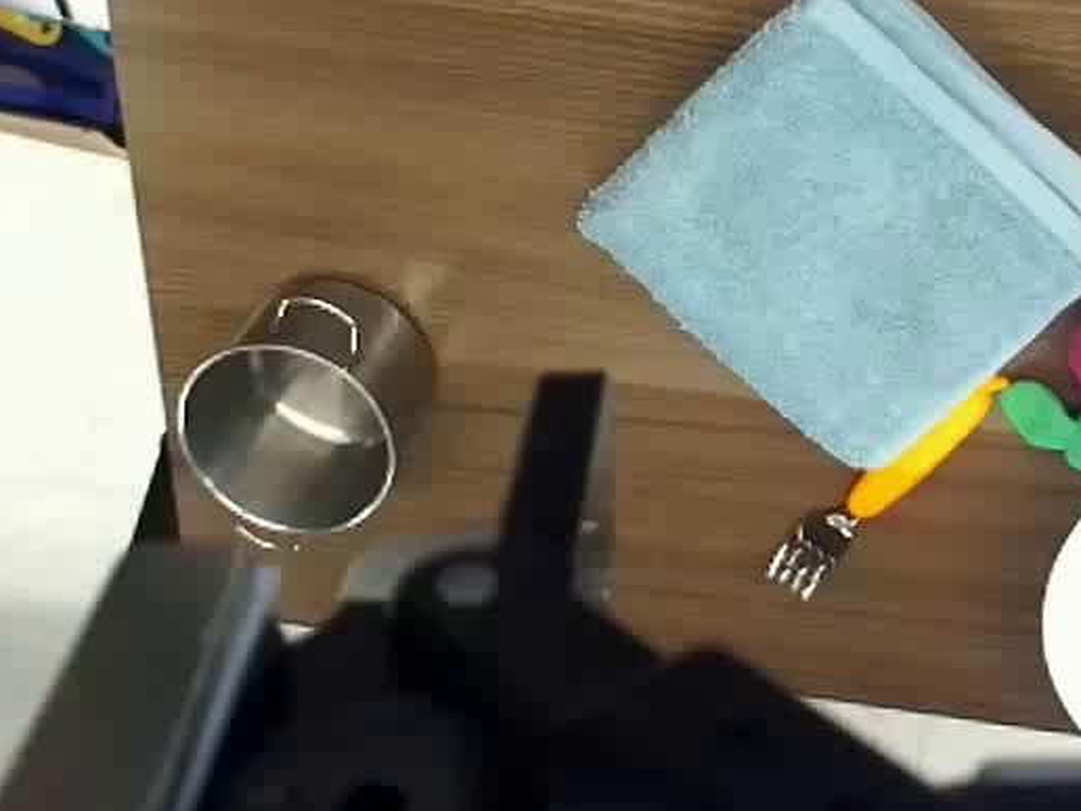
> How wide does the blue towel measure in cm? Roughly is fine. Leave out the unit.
17
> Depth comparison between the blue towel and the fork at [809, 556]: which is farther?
fork
